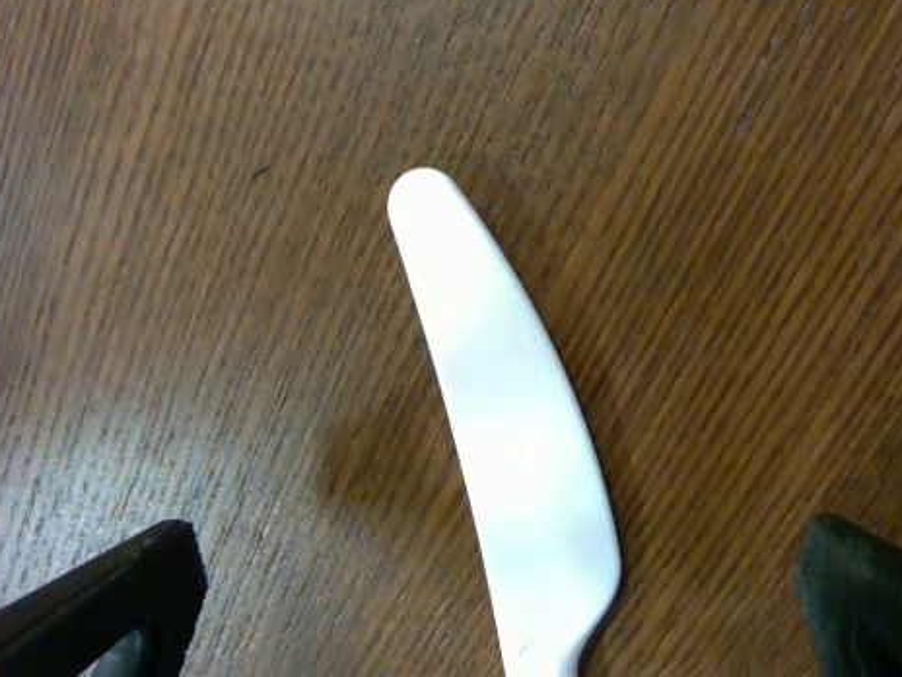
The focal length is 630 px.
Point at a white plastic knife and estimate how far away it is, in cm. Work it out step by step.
Position in the image: (535, 489)
Opposite edges: (454, 433), (577, 401)
Span in pixels = √((577 - 454)² + (433 - 401)²) = 127 px
Actual span ≈ 2.1 cm
Depth = focal length · actual span / span in pixels = 630 · 2.1 / 127 = 10.4 cm
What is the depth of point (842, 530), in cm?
8.6
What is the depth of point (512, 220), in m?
0.098
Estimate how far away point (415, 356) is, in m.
0.104
